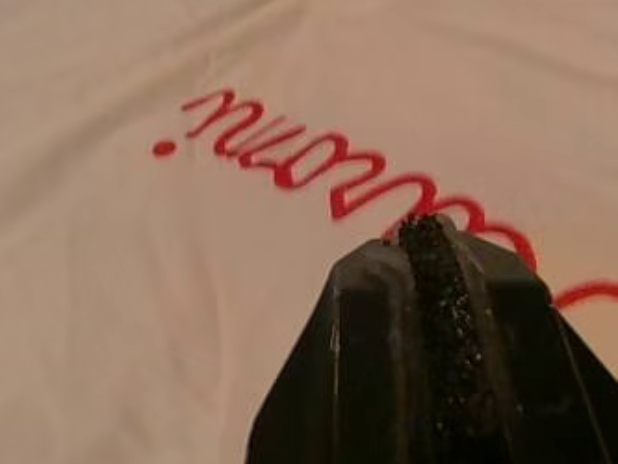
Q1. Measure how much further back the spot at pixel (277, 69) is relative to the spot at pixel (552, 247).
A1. roughly 0.071 m

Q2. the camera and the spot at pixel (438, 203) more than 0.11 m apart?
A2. yep

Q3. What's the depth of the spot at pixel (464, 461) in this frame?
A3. roughly 0.063 m

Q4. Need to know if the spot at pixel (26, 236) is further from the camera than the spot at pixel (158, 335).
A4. yep

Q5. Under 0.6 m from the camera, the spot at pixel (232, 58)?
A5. yep

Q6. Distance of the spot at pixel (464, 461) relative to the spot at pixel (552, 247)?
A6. roughly 0.114 m

